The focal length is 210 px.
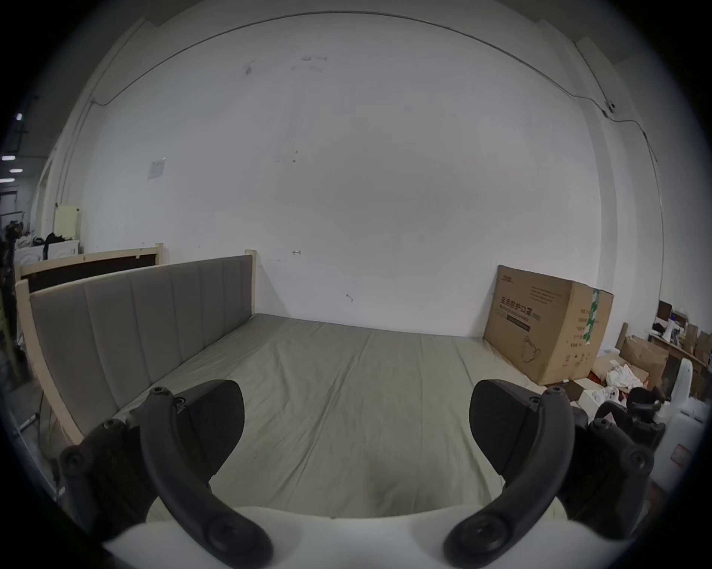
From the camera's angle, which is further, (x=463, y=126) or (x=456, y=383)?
(x=463, y=126)

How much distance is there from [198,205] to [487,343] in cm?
217.8

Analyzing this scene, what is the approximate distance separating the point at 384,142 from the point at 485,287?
43.53 inches

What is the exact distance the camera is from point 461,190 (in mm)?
1114

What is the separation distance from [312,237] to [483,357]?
119.4cm

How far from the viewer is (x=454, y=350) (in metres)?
1.091

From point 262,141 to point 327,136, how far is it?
43.0cm

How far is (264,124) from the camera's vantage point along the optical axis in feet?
3.429

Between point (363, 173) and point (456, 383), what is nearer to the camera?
point (456, 383)

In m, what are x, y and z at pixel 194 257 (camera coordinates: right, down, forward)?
(-1.133, -0.193, 1.203)

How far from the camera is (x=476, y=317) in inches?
49.48

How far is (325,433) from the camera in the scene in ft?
1.643

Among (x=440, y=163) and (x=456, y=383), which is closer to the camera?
(x=456, y=383)

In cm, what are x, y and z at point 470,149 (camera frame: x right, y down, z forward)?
(73.9, -87.4, 105.9)

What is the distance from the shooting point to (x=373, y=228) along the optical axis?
1167 millimetres

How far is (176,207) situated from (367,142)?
1.428m

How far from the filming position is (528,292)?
100.3 centimetres

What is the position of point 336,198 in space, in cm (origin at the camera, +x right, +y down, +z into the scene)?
(-10.8, -48.8, 113.9)

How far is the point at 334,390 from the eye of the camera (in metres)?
0.698

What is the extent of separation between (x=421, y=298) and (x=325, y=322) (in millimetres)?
597

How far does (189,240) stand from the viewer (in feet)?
3.879
